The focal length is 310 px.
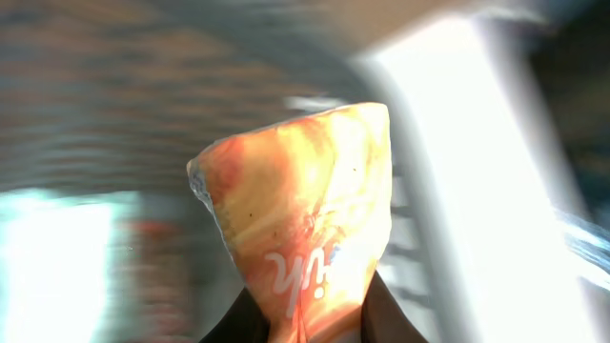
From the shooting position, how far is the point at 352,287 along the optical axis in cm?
7.8

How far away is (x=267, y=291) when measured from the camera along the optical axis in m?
0.070

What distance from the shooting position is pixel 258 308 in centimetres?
6.5

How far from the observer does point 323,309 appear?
7.3 centimetres

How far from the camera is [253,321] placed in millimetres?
61

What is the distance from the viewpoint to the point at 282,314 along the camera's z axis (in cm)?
6.9

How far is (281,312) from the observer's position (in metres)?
0.069

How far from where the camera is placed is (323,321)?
0.238ft

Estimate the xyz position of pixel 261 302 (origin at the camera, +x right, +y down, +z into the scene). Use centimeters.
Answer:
(-1.0, 2.9, 7.0)

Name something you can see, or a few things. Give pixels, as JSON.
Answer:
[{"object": "orange packet", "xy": [300, 229]}]
